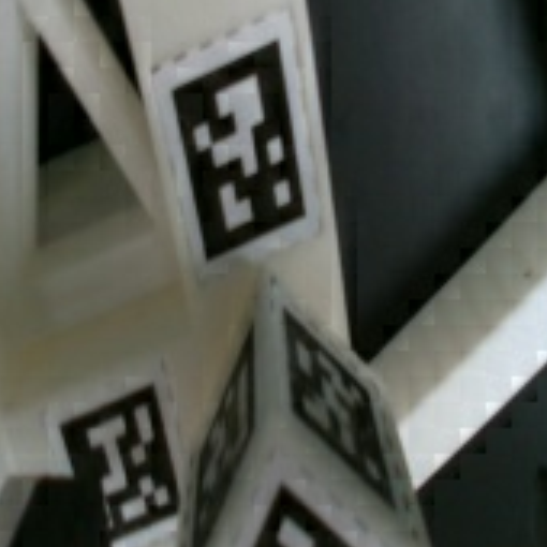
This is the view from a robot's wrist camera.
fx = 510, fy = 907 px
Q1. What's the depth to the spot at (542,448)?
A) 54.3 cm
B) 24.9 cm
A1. B)

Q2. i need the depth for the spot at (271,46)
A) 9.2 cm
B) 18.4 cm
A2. A)

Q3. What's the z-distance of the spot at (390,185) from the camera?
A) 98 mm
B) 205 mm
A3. B)

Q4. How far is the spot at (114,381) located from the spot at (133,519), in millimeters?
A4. 20 mm

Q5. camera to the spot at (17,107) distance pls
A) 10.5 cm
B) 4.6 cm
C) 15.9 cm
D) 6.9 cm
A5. A)

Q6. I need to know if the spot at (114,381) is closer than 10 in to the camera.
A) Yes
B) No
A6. A)

